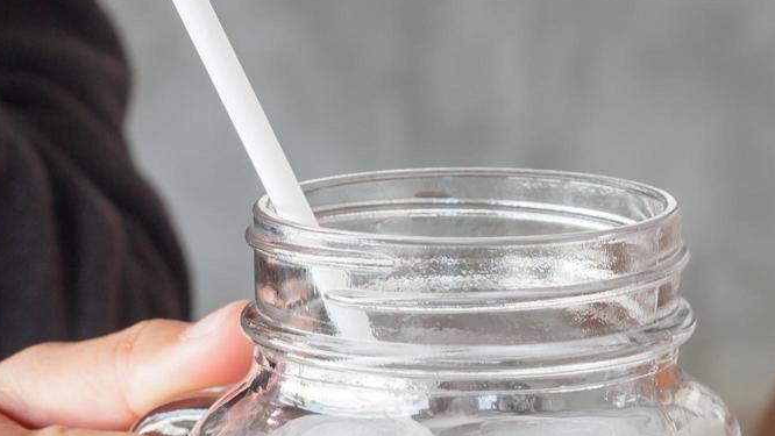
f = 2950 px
The length of the threaded jar neck seen at (474,274) is what? No need to be exact. Spell it out.
Three inches.
What distance is the threaded jar neck seen at (474,274) from the camera at? No need to be exact. Spell it out.
Nineteen inches.
